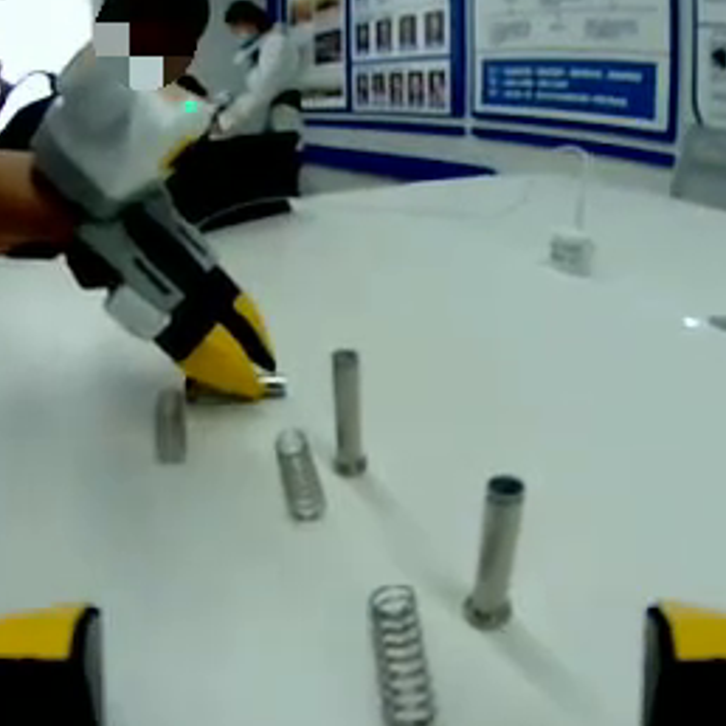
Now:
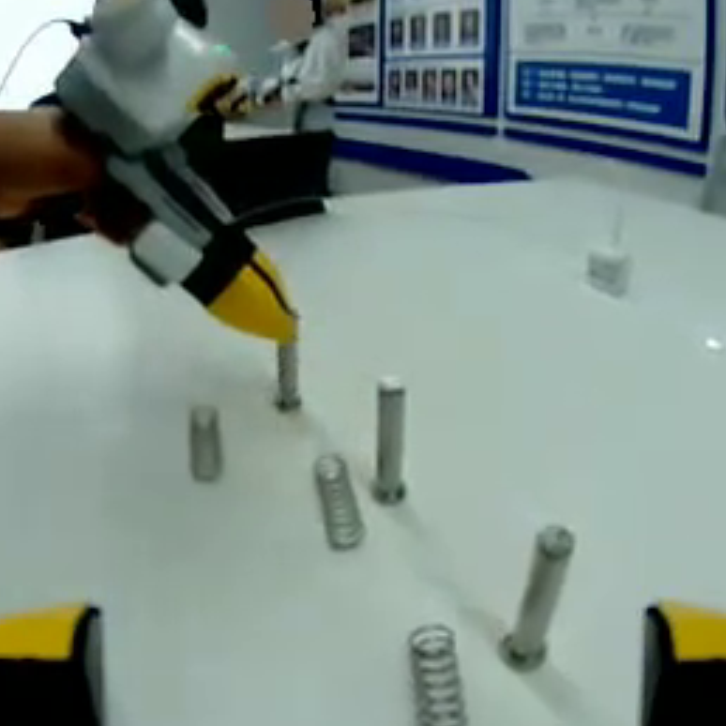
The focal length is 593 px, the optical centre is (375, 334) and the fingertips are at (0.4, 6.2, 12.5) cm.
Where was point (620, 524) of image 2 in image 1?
[584, 489]
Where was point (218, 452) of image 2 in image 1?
[183, 436]
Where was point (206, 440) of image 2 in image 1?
[171, 426]
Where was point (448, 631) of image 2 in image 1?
[409, 590]
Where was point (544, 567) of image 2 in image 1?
[498, 519]
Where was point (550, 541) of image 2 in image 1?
[499, 488]
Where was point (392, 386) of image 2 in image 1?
[345, 351]
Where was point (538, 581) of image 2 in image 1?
[494, 536]
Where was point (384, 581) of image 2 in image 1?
[345, 549]
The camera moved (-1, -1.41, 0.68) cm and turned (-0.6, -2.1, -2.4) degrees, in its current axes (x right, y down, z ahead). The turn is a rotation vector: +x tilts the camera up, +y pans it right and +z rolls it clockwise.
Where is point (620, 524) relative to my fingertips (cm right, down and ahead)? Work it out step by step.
In image 1: (584, 489)
Lens distortion: too large to triangulate
Depth ≈ 24.2 cm
Right of the camera ≈ 11.1 cm
Down from the camera ≈ 8.6 cm
Offset = (right, down, depth) - fingertips = (11.1, 8.6, 24.2) - (0.4, 6.2, 12.5) = (10.7, 2.4, 11.7) cm
Would the fingertips close on that exact spot? no
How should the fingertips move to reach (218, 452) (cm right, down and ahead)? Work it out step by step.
In image 1: (183, 436)
Lens distortion: small
With the camera's turn undone = (183, 436) rotated by (0.6, 2.1, 2.4) degrees = (203, 421)
Parallax in y = 421 - 452 = -31 px
Pixels from centre = 421 - 334 = 87 px
Depth = (focal length * move down - pixels from centre * move ahead) / parallax = (593 * (-1.41) - 87 * 0.68) / (-31) = (-836.13 - 59.16) / (-31) = -895.29 / (-31) = 28.9 cm
Right of the camera ≈ -7.9 cm
Down from the camera ≈ 5.9 cm
Offset = (right, down, depth) - fingertips = (-7.9, 5.9, 28.9) - (0.4, 6.2, 12.5) = (-8.3, -0.3, 16.4) cm
Would the fingertips close on that exact spot? no
